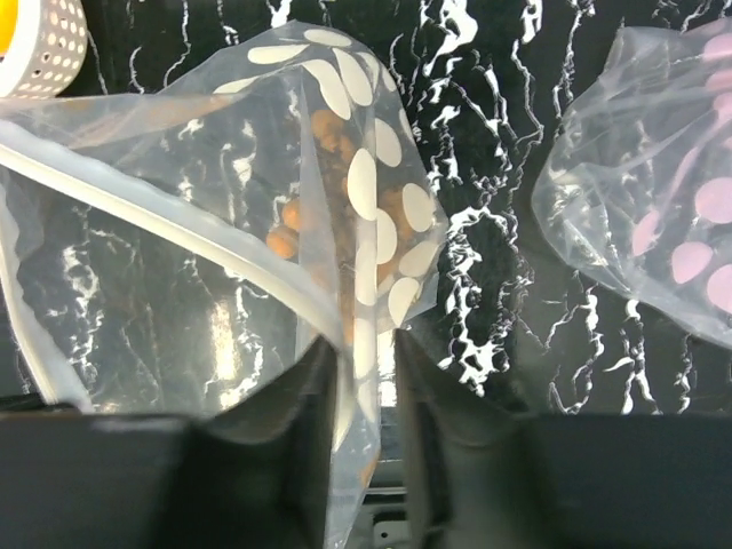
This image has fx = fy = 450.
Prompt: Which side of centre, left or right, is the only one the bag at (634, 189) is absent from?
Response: left

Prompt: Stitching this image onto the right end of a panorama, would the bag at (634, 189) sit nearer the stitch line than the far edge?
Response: no

